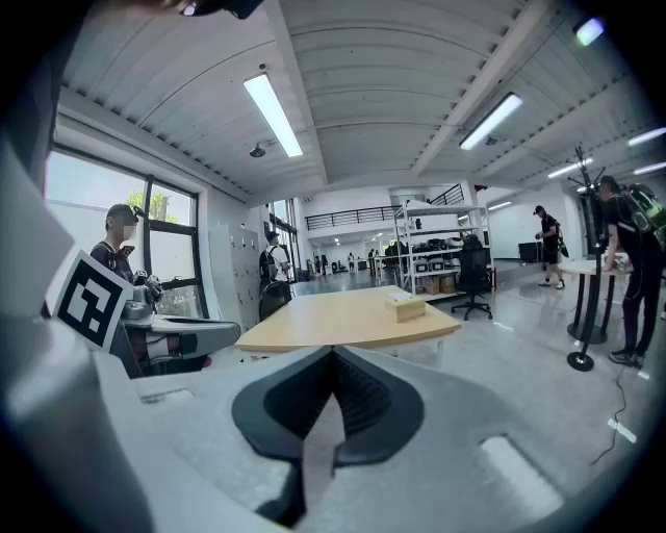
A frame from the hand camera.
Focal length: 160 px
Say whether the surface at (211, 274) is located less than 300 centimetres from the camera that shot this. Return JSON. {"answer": true}
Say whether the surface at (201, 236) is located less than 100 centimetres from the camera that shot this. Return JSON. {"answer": false}
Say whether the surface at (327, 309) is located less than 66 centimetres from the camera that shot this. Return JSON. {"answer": false}
